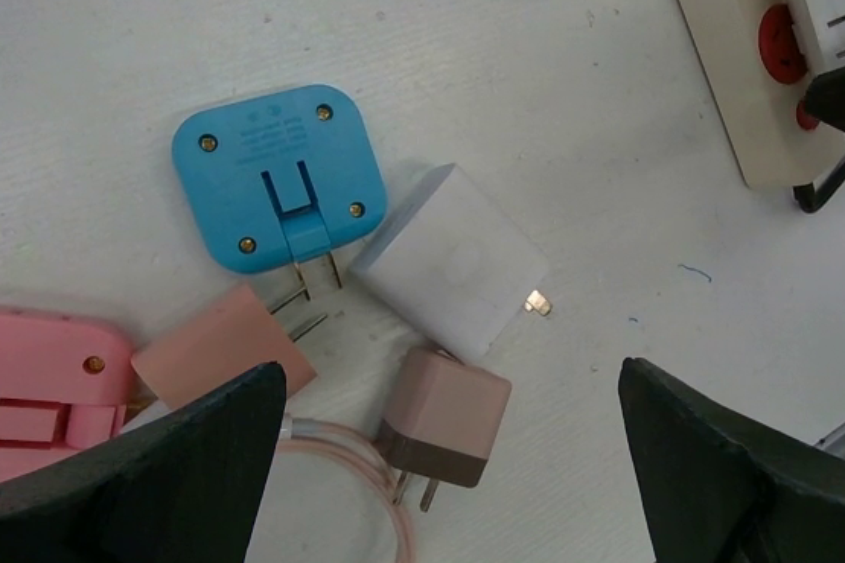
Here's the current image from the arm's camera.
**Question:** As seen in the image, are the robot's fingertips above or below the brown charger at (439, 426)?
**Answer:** In the image, the robot's fingertips are above the brown charger at (439, 426).

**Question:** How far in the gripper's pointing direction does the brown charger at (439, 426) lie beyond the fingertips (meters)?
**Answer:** 0.024 m along the approach axis.

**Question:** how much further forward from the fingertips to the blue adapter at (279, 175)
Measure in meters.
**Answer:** Approximately 0.079 m.

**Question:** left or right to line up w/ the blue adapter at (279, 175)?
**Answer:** Left, I think.

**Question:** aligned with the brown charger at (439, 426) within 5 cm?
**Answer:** no

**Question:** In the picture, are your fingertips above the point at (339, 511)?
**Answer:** Yes.

